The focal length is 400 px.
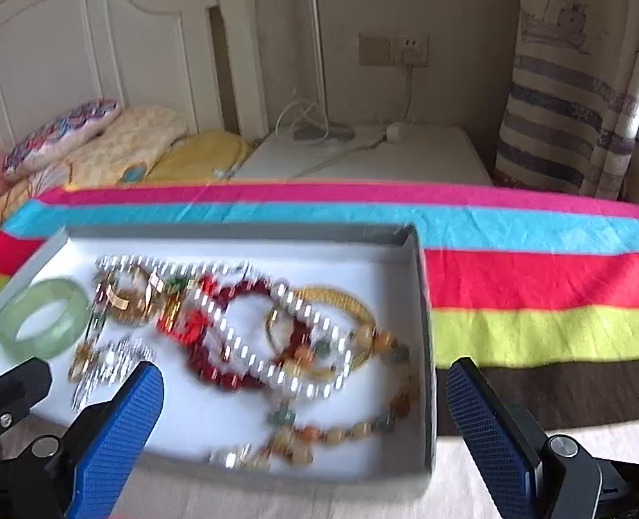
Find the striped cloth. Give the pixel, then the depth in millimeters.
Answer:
(593,326), 203 millimeters

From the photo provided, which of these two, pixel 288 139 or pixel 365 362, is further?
pixel 288 139

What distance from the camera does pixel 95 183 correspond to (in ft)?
2.428

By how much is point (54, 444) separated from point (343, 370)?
13.6 centimetres

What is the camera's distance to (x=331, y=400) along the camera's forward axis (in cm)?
18.4

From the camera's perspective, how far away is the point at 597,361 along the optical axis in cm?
18.3

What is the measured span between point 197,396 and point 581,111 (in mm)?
741

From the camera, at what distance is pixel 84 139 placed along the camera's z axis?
0.823 metres

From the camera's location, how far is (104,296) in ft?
0.805

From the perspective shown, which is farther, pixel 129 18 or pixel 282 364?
pixel 129 18

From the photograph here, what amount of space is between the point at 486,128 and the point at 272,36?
2.039ft

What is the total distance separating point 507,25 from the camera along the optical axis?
79.1 cm

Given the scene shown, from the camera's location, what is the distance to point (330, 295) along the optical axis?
229 mm

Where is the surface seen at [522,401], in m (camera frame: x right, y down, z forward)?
(0.103, 0.072, 0.173)

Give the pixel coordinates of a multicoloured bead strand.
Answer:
[343, 428]

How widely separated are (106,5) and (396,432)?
49.47 inches

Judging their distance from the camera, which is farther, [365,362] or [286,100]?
[286,100]

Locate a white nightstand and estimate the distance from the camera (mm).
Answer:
[368, 152], 834 mm

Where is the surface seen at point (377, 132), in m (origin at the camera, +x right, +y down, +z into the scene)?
(0.144, -0.313, 0.937)

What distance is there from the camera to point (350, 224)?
0.260m
